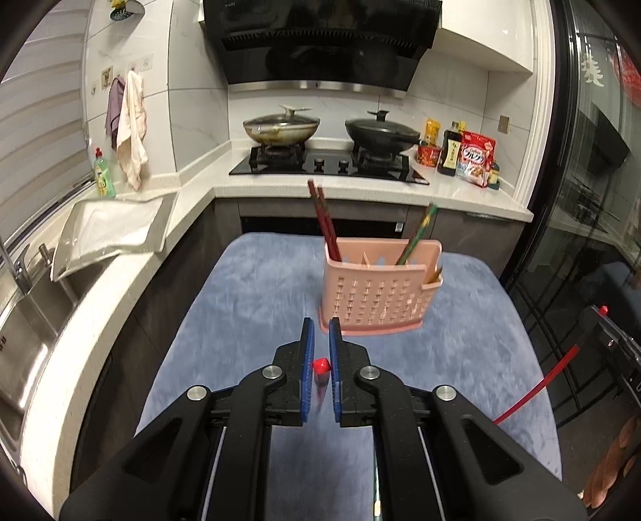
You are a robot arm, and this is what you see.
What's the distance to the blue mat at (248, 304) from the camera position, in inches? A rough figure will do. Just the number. 17
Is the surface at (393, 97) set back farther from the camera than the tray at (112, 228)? yes
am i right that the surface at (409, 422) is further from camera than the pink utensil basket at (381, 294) no
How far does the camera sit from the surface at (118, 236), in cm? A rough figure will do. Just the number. 45
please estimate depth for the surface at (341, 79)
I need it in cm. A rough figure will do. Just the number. 95
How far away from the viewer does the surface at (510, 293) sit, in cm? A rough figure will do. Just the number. 103
